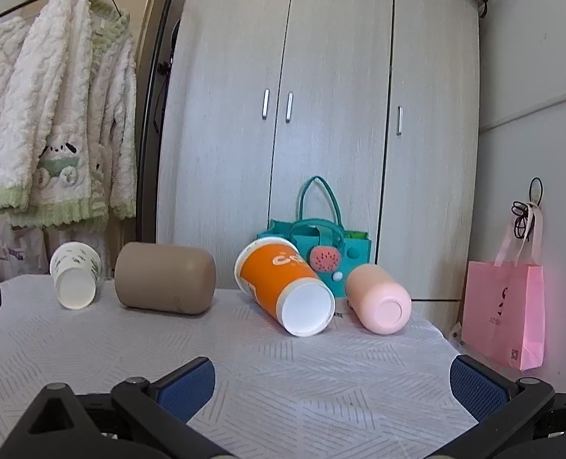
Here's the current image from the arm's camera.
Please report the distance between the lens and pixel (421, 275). 1.17 metres or so.
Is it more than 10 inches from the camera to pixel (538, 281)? Yes
